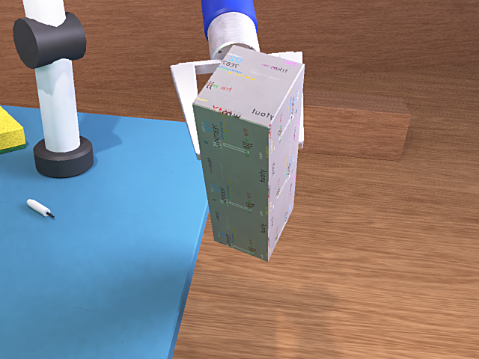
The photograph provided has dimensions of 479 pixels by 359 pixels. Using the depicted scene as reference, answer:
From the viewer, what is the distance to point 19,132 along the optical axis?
797mm

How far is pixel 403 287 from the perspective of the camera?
5.912 ft

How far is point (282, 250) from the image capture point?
1.943m

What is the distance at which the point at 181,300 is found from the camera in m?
0.547

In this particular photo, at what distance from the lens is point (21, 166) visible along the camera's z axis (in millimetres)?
766

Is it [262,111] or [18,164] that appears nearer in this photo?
[262,111]

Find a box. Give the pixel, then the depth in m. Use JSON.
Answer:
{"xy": [250, 147], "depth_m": 0.401}

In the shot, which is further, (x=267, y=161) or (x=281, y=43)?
(x=281, y=43)

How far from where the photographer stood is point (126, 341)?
1.618 ft

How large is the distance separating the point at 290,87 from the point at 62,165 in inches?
17.49

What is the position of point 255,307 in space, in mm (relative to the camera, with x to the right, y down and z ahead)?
(52, 412, 1675)

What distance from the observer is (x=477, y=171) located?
2595 millimetres

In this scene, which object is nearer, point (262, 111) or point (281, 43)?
point (262, 111)

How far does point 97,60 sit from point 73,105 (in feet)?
8.374

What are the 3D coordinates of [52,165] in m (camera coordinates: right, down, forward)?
(-0.263, -0.019, 0.729)

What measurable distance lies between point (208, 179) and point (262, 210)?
2.21 inches

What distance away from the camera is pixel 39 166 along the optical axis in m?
0.740

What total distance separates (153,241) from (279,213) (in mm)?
188
